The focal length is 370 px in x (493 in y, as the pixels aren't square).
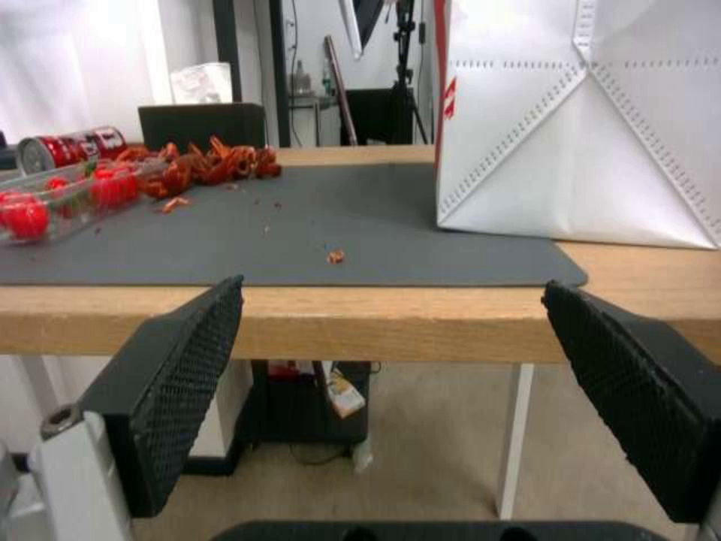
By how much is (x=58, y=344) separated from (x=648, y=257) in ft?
1.26

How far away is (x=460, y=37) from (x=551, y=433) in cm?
125.7

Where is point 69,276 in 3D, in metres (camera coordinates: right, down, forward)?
(-0.205, 0.003, 0.254)

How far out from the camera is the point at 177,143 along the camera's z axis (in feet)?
2.45

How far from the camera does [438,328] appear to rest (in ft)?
0.64

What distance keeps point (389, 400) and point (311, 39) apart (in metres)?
2.10

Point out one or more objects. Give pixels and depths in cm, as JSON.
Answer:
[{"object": "red drink can", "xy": [67, 146], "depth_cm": 51.3}]

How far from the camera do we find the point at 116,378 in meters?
0.07

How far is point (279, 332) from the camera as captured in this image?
0.20m

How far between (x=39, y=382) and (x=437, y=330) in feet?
4.22

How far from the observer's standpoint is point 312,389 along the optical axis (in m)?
1.35

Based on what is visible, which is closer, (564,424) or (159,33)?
(159,33)

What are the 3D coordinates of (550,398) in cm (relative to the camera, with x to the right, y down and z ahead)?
(71.7, 36.4, 136.9)

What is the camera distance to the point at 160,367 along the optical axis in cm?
7.5

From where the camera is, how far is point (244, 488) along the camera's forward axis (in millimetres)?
1095

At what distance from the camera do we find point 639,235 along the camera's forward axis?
26.4cm

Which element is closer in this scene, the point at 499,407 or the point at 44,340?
the point at 44,340

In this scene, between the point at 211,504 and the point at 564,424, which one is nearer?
the point at 211,504
